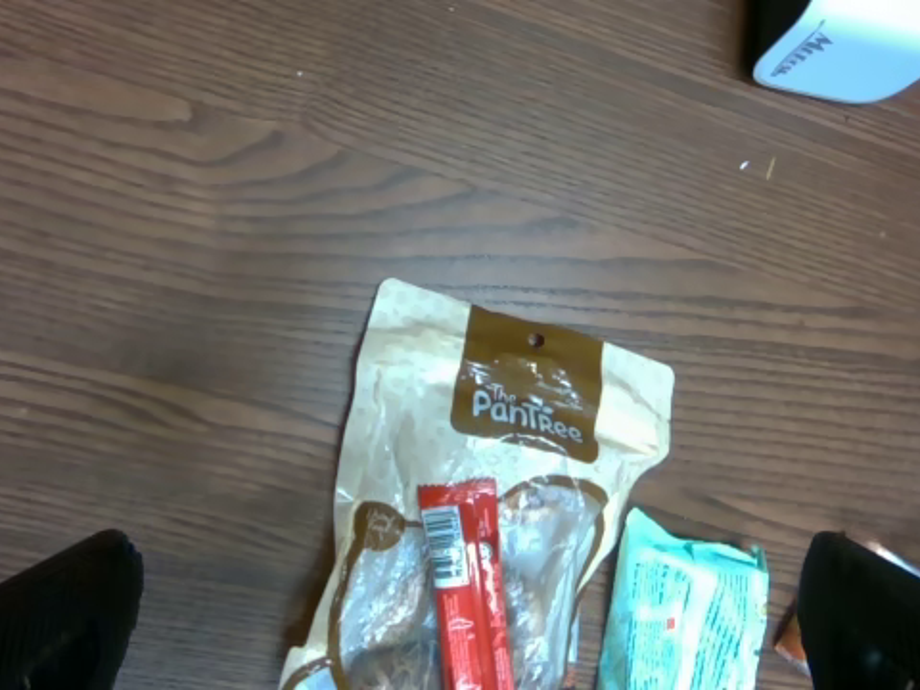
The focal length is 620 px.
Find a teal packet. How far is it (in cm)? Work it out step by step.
Pixel: (679, 612)
Endpoints: (609, 597), (766, 624)
Size in the image = sqrt((766 - 609)^2 + (624 - 597)^2) = 159 px
Real size: about 7.5 cm
Depth = focal length * real size / size in the image = 620 * 7.5 / 159 = 29.2 cm
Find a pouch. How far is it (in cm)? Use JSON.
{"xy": [516, 470], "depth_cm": 27.0}
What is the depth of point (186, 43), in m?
0.27
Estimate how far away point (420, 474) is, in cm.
26.5
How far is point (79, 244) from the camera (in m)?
0.26
